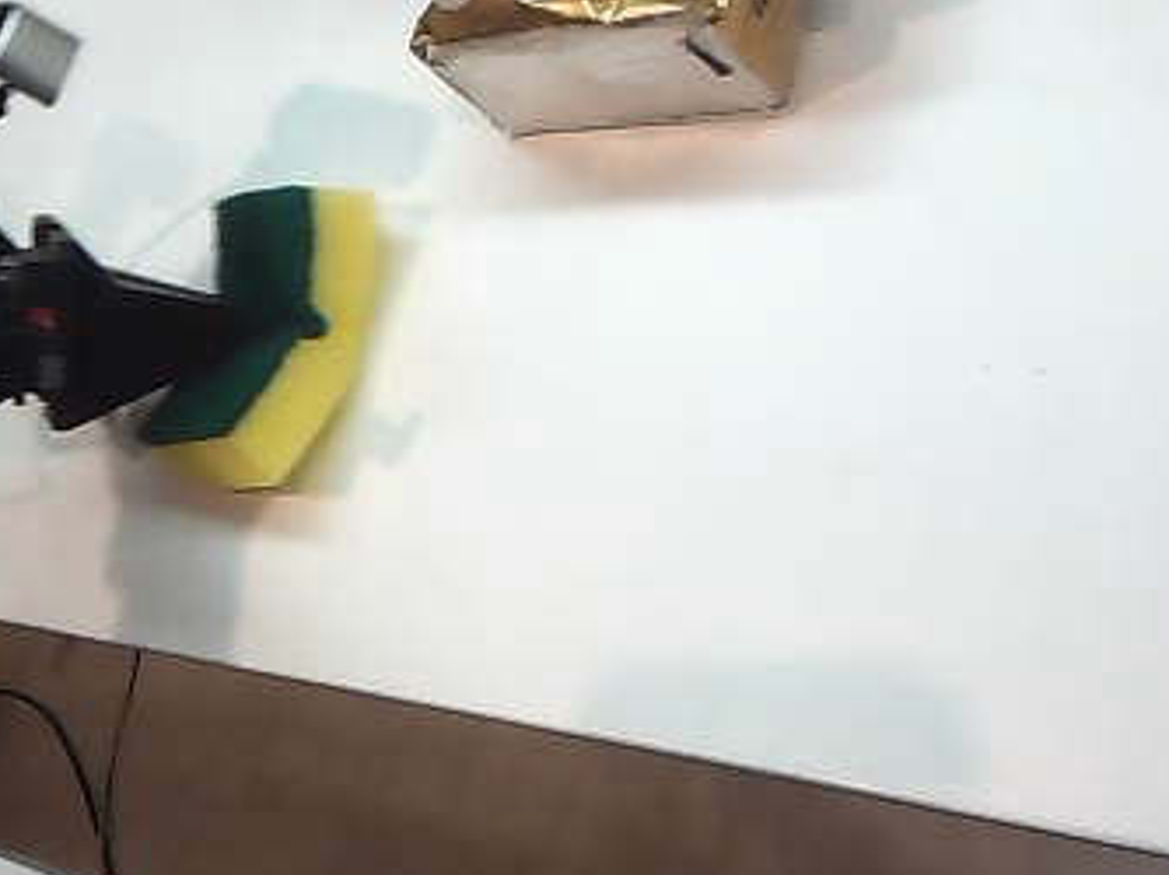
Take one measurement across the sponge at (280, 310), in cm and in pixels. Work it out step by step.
Actual size ≈ 10.3 cm
Endpoints: (220, 485), (322, 191)
Size in pixels = √((322 - 220)² + (485 - 191)²) = 311 px
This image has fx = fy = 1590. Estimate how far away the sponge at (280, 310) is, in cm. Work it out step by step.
Depth = focal length × actual size / size in pixels = 1590 × 10.3 / 311 = 52.7 cm
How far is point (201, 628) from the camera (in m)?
0.535
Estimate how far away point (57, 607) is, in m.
0.592
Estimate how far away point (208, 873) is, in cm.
163.2
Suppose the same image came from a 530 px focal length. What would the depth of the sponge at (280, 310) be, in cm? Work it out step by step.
Depth = focal length × actual size / size in pixels = 530 × 10.3 / 311 = 17.6 cm
